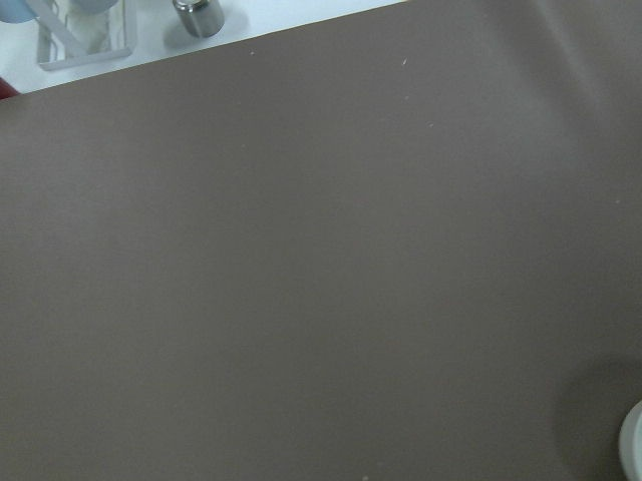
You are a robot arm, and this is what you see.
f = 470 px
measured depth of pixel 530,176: 17.1 inches
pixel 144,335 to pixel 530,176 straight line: 14.9 inches
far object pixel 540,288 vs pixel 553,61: pixel 553,61
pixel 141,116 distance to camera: 19.0 inches
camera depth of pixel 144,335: 16.3 inches
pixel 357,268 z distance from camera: 16.5 inches
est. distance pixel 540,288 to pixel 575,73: 9.0 inches
